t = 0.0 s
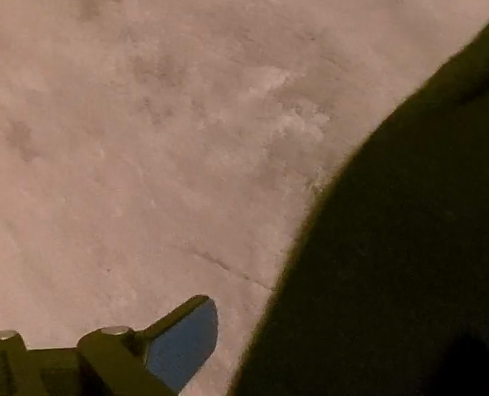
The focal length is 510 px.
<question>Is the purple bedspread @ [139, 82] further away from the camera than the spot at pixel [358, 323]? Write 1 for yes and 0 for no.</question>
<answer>1</answer>
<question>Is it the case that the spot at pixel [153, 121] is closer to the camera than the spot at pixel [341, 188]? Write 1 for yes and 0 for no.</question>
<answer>0</answer>
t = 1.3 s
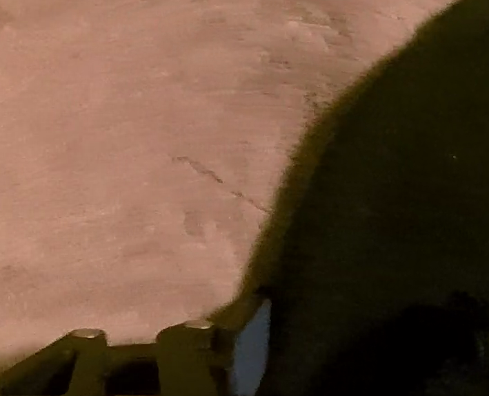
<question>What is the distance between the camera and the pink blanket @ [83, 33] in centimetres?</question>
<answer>16.6 cm</answer>
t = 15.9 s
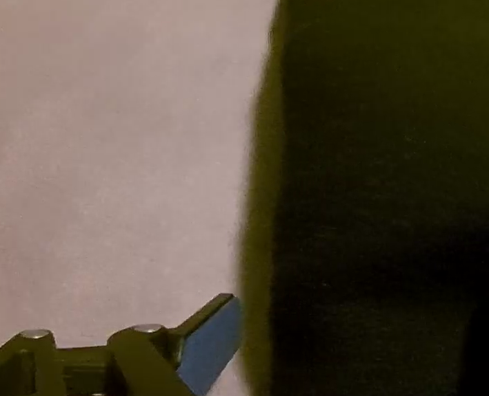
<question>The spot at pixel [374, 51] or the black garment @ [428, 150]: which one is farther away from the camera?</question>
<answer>The spot at pixel [374, 51]</answer>
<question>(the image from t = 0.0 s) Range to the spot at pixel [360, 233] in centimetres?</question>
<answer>17.1 cm</answer>
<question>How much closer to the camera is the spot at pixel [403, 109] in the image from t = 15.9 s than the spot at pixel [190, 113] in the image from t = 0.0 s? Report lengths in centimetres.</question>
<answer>3.4 cm</answer>
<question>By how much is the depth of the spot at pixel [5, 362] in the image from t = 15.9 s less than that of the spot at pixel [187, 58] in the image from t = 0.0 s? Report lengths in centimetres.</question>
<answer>13.8 cm</answer>
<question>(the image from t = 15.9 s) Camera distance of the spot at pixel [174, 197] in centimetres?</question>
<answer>22.0 cm</answer>
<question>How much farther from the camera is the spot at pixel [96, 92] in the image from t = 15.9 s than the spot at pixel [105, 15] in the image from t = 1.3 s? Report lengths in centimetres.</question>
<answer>8.3 cm</answer>
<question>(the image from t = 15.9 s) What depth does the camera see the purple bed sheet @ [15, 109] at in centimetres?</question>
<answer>23.6 cm</answer>
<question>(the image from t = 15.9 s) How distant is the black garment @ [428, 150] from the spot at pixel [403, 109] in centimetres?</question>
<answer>2.2 cm</answer>
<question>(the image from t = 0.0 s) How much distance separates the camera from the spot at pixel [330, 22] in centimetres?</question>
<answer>24.1 cm</answer>
